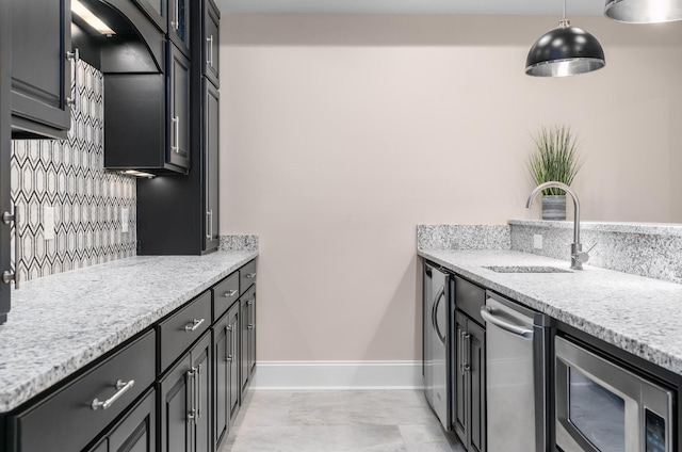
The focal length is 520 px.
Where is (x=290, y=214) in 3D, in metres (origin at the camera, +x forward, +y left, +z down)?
(3.28, 0.32, -0.07)

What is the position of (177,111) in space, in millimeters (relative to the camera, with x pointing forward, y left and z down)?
(2568, 810, -568)

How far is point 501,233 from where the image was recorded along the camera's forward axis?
3.28m

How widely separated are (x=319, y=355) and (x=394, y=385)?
1.68 ft

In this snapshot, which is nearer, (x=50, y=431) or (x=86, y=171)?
(x=50, y=431)

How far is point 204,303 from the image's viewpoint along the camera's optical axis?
6.00 feet

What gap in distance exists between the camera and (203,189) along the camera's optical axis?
285 cm

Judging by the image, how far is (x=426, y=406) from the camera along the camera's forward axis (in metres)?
2.97

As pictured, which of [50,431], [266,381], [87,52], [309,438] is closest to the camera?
[50,431]

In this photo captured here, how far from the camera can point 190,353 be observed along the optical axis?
1.64m

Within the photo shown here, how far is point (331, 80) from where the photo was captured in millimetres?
3270

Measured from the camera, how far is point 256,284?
3.26 meters

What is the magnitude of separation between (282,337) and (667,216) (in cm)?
256

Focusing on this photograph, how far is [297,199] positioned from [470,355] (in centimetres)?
157

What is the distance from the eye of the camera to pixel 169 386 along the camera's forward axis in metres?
1.41

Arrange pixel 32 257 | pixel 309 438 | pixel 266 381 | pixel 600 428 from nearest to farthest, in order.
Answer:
1. pixel 600 428
2. pixel 32 257
3. pixel 309 438
4. pixel 266 381

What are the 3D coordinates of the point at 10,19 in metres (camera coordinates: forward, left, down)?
(1.09, 0.69, -0.43)

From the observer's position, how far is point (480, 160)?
3297mm

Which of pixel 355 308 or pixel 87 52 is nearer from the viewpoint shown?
pixel 87 52

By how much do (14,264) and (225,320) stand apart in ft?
2.75

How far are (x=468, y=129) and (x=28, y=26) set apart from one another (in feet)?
8.55

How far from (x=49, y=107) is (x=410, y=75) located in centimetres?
241

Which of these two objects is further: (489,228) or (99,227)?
(489,228)
